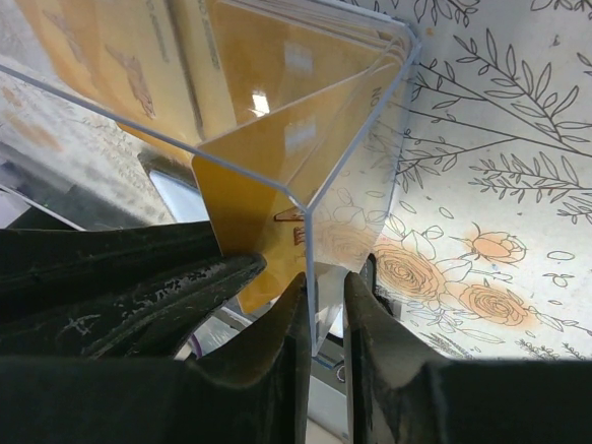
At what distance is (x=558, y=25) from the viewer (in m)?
0.090

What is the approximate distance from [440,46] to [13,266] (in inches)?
4.25

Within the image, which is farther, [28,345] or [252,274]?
[252,274]

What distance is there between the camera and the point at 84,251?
9.9 cm

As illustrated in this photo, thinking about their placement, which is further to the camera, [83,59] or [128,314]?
[83,59]

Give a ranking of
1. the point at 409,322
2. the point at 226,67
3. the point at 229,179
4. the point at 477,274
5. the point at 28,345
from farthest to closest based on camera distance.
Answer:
1. the point at 409,322
2. the point at 477,274
3. the point at 226,67
4. the point at 229,179
5. the point at 28,345

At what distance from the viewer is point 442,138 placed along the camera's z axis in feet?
0.431

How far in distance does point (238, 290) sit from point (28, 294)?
0.050m

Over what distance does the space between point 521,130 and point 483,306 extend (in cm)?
9.5

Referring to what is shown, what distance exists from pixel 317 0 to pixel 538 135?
70 mm

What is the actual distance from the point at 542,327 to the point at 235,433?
0.535 feet

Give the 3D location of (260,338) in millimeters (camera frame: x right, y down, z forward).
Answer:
(-7, 23, 88)

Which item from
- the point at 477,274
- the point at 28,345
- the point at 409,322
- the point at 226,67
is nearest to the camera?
the point at 28,345

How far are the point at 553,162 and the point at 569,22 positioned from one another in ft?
0.126

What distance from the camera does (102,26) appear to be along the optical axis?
0.179 metres

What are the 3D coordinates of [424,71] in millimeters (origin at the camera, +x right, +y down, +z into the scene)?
(35, -41, 118)

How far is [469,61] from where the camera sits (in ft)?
0.354

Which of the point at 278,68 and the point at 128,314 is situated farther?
the point at 278,68

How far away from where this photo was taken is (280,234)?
131 millimetres

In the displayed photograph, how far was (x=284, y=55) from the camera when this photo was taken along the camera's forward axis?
12.6cm

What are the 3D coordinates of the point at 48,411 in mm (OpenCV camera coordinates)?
(-18, 14, 33)

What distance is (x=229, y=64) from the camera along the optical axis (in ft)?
0.468

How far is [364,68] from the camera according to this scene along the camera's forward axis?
11.3 centimetres
